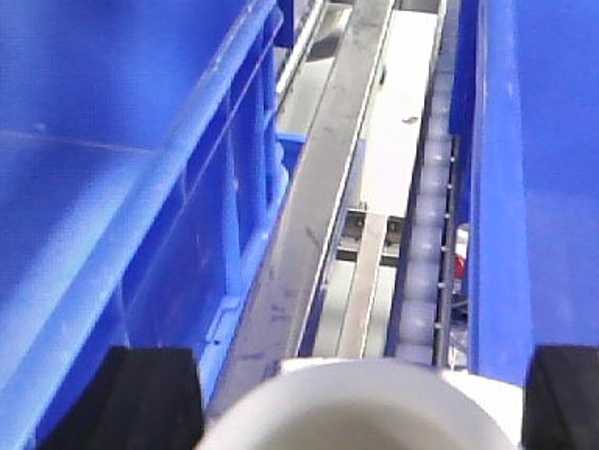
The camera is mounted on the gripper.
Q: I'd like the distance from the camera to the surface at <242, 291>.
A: Approx. 48.1cm
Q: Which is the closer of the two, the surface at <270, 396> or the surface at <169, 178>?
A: The surface at <270, 396>
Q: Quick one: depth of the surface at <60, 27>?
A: Approx. 54.0cm
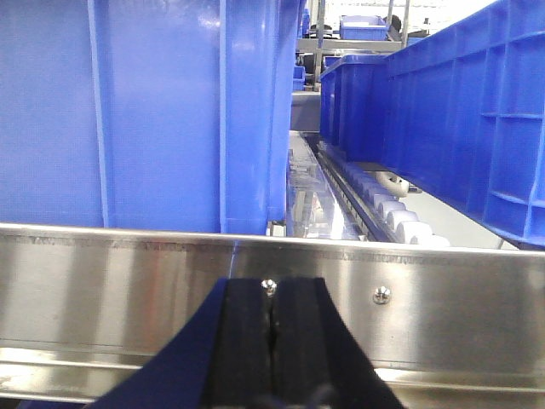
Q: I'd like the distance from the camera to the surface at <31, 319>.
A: Approx. 23.8cm
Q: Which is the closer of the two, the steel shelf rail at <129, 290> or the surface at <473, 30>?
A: The steel shelf rail at <129, 290>
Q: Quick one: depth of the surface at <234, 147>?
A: Approx. 23.9cm
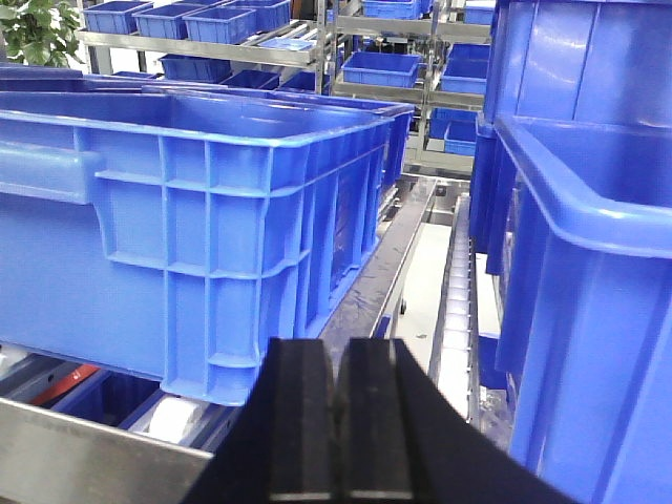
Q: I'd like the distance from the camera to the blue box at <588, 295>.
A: Approx. 21.9cm
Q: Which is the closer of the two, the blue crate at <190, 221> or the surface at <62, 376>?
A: The blue crate at <190, 221>
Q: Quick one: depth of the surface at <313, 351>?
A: Approx. 10.5cm
